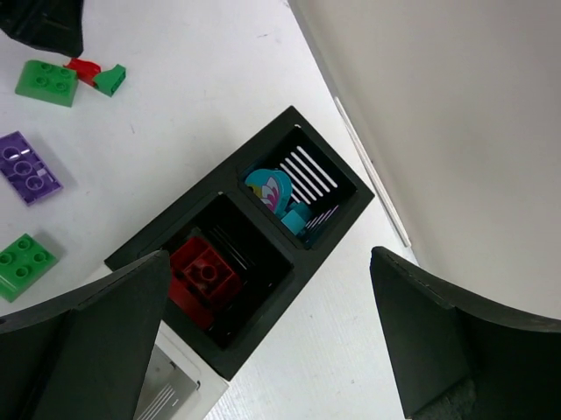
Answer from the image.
Prompt: Give a pixel on any black bins, and its distance along the optical axis in centimeters. Answer missing if you can't see it.
Response: x=294, y=119, 29 cm

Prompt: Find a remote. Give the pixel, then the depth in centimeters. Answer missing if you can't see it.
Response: missing

Prompt: Camera distance of point x=303, y=346? Report lengths in centimeters. No need to be exact. Number only.
Response: 37

Prompt: Am I right that point x=43, y=391 is closer to the camera than the red brick at x=203, y=273, or not? Reply YES or NO. Answer missing if you can't see it.
Response: YES.

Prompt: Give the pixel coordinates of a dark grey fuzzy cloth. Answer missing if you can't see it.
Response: missing

